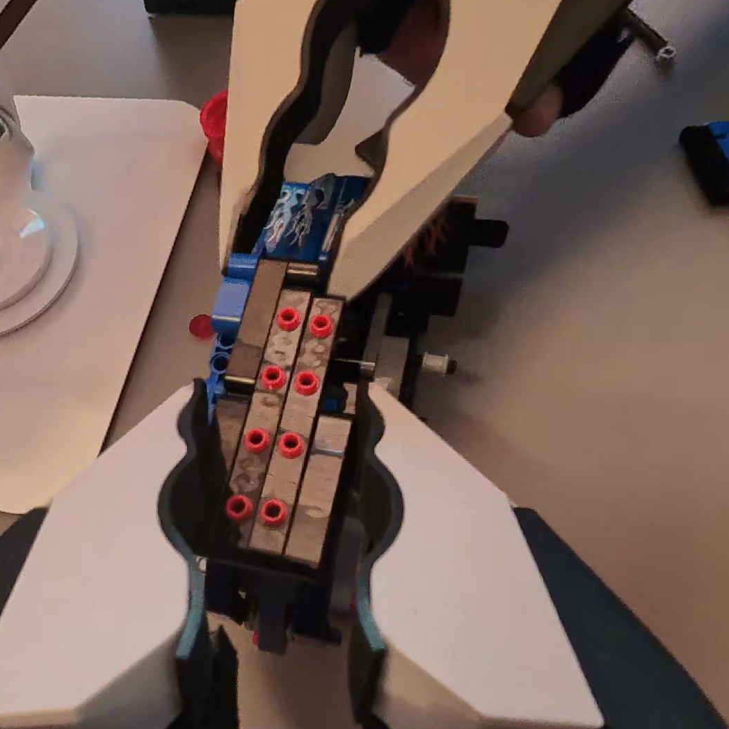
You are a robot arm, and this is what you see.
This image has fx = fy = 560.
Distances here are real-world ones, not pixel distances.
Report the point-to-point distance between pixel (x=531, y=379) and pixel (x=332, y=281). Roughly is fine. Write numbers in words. four inches
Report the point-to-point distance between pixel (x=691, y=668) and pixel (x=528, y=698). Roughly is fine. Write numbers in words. six inches
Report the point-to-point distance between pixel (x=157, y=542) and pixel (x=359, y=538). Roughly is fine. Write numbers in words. three inches
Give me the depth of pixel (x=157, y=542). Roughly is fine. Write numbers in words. three inches
